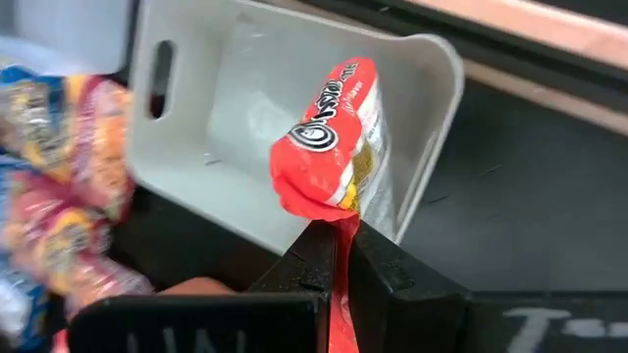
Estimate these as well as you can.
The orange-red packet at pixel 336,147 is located 0.033 metres from the end effector's fingertips.
